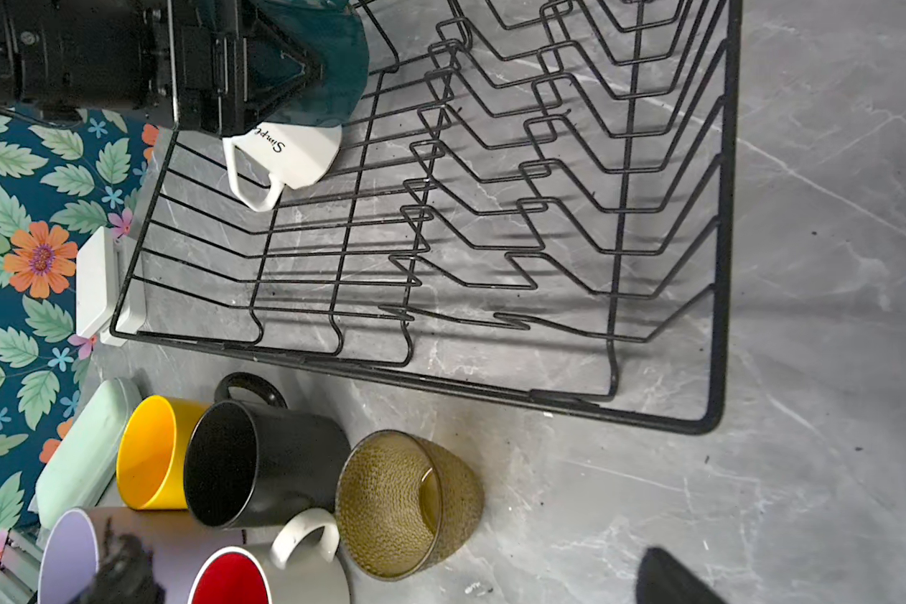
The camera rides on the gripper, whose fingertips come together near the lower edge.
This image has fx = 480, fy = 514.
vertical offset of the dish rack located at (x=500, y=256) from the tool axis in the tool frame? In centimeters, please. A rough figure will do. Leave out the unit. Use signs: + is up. -5
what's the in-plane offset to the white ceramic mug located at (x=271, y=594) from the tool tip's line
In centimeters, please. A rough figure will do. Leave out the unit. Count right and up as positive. -7, -20
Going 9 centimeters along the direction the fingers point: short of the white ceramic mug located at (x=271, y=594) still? yes
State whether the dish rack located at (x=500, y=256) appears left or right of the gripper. right
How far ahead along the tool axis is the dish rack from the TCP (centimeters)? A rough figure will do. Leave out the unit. 27
